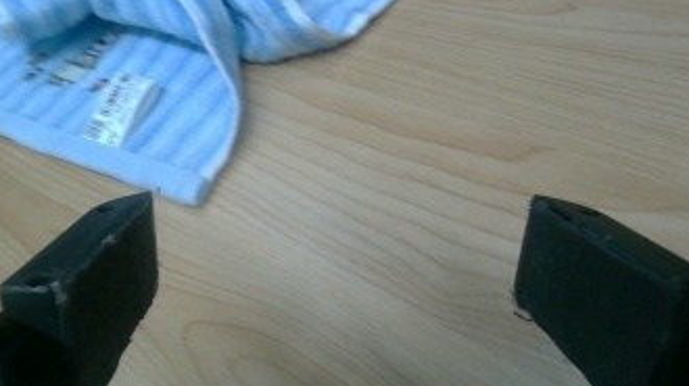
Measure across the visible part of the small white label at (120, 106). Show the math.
Actual span ≈ 3.8 cm
Edge pixels: (96, 141), (141, 78)
Apparent span = √((141 − 96)² + (141 − 78)²) = 77 px
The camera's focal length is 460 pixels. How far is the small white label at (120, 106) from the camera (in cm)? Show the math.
Depth = focal length × actual span ÷ apparent span = 460 × 3.8 ÷ 77 = 22.7 cm
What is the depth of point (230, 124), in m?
0.21
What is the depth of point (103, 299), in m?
0.07
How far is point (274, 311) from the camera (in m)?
0.15
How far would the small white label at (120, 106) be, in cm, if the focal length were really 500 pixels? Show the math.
Depth = focal length × actual span ÷ apparent span = 500 × 3.8 ÷ 77 = 24.7 cm
